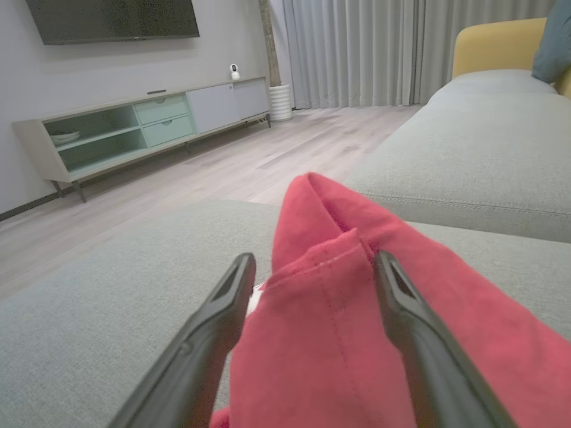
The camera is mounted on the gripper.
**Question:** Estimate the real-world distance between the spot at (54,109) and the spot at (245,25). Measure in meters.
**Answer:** 2.13 m

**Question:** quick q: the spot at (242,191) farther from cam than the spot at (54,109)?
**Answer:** No

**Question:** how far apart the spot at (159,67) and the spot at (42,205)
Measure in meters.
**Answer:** 1.41 m

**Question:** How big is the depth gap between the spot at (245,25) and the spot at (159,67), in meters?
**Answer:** 0.70 m

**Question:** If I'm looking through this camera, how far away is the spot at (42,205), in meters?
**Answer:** 2.01 m

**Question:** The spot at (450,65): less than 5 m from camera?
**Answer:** Yes

